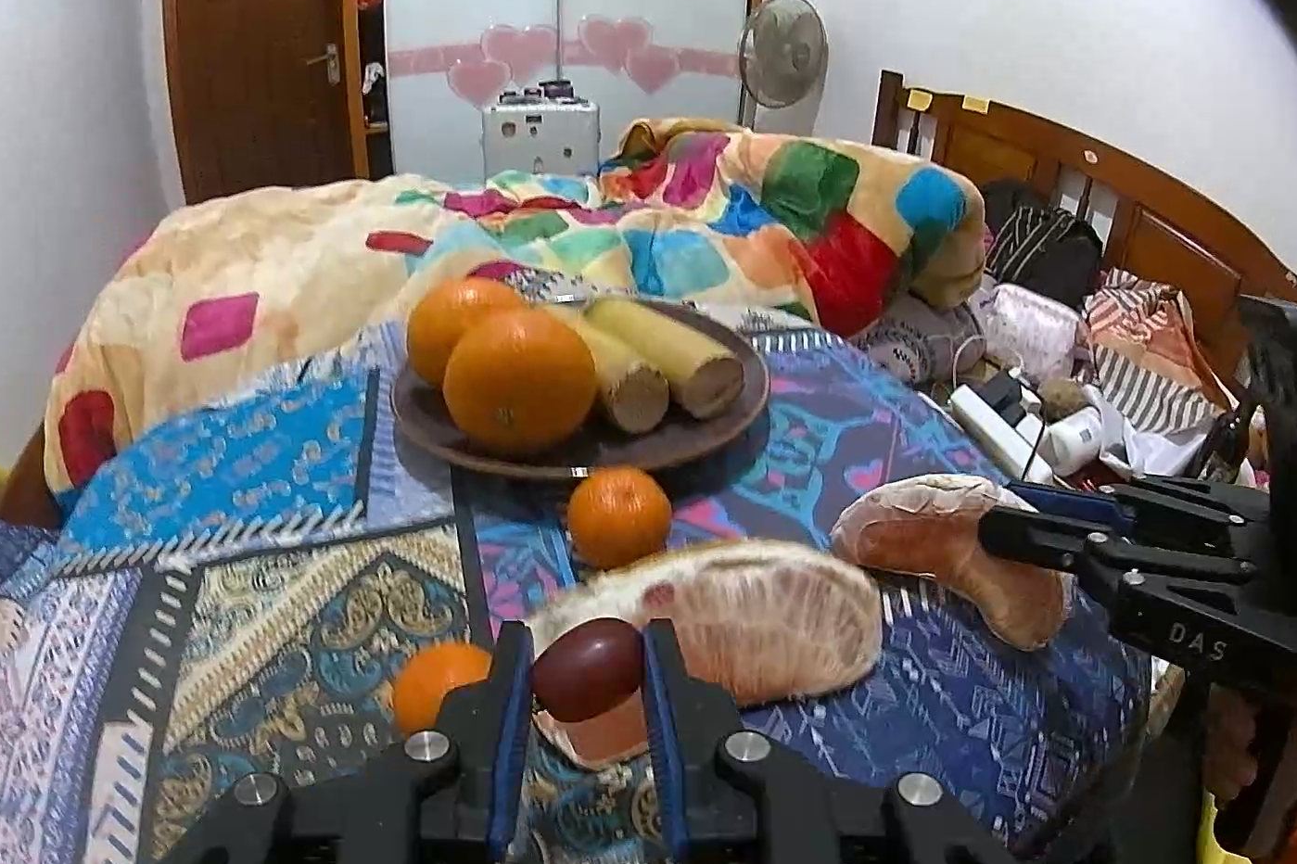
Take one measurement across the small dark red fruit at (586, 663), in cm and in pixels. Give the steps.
Physical span ≈ 1.8 cm
Edge pixels: (567, 632), (613, 706)
Apparent span = √((613 - 567)² + (706 - 632)²) = 87 px
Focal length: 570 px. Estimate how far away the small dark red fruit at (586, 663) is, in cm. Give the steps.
Depth = focal length · physical span / apparent span = 570 · 1.8 / 87 = 11.8 cm
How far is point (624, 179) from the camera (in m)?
1.031
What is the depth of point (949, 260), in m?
0.626
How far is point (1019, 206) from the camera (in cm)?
84.1
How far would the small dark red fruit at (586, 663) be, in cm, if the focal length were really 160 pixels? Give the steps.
Depth = focal length · physical span / apparent span = 160 · 1.8 / 87 = 3.3 cm
